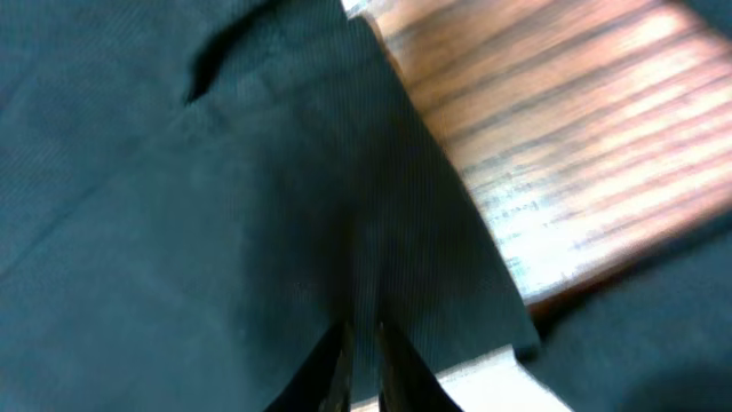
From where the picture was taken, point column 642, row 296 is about 10.0cm away.
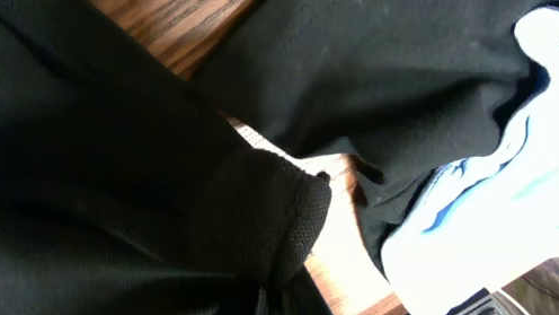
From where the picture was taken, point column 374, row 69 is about 15.4cm away.
